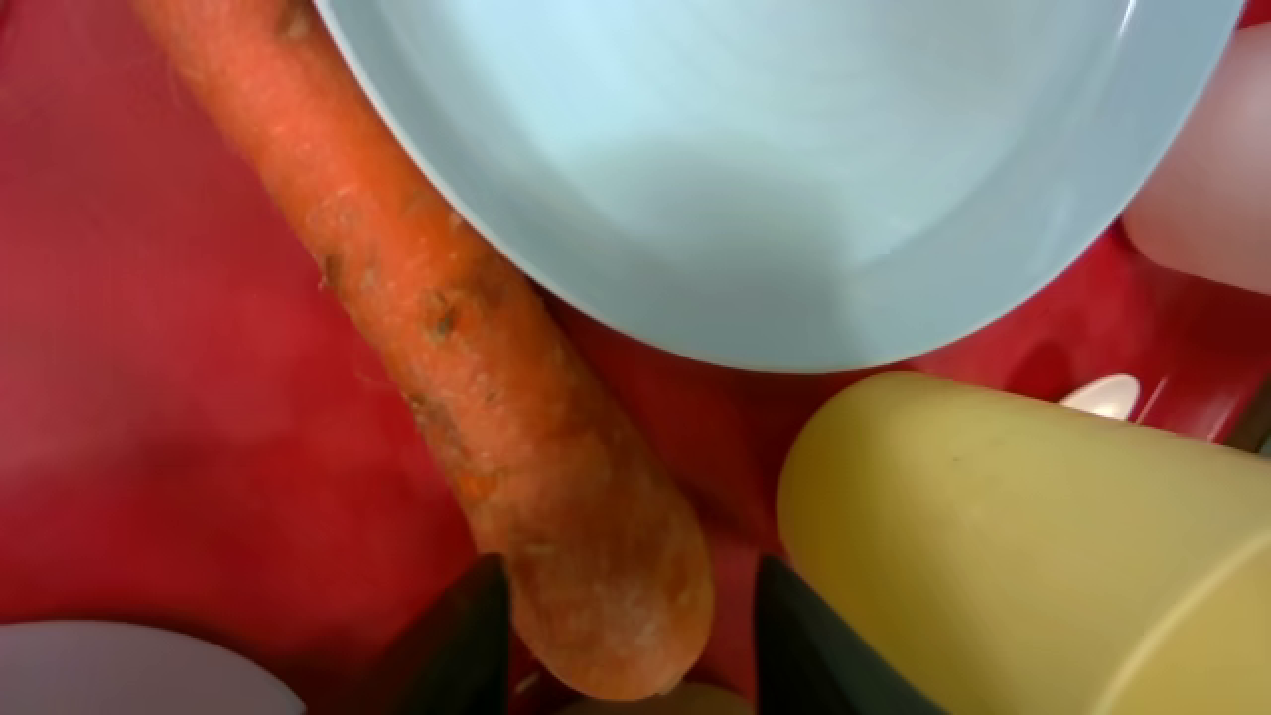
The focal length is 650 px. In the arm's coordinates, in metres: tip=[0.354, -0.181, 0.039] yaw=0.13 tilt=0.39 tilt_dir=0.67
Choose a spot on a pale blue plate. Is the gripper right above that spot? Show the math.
Pale blue plate: pixel (797, 179)
Where the gripper would land: (611, 553)
Error right in the picture: about 0.050 m
Error up in the picture: about 0.059 m
Picture right, in the arm's axes = (cos(yaw), sin(yaw)) = (cos(0.13), sin(0.13)) = (0.992, 0.130)
Picture up, in the arm's axes = (-sin(yaw), cos(yaw)) = (-0.130, 0.992)
Move = error right * picture right + error up * picture up = 0.050 * (0.992, 0.130) + 0.059 * (-0.130, 0.992) = (0.042, 0.065) m
Target = tip + move = (0.354, -0.181) + (0.042, 0.065) = (0.396, -0.116) m
Length of the move = sqrt(0.042^2 + 0.065^2) = 0.077 m
Lined up (within 0.02 m)? 0.077 >= 0.02, so no
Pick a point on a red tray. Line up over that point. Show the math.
Red tray: pixel (227, 507)
Where the gripper would land: (611, 553)
Error right in the picture: about -0.063 m
Error up in the picture: about -0.001 m
Picture right, in the arm's axes = (cos(yaw), sin(yaw)) = (cos(0.13), sin(0.13)) = (0.992, 0.130)
Picture up, in the arm's axes = (-sin(yaw), cos(yaw)) = (-0.130, 0.992)
Move = error right * picture right + error up * picture up = -0.063 * (0.992, 0.130) + (-0.001) * (-0.130, 0.992) = (-0.062, -0.009) m
Target = tip + move = (0.354, -0.181) + (-0.062, -0.009) = (0.292, -0.190) m
Length of the move = sqrt((-0.062)^2 + (-0.009)^2) = 0.063 m
Lined up before the move (within 0.02 m)? 0.063 >= 0.02, so no
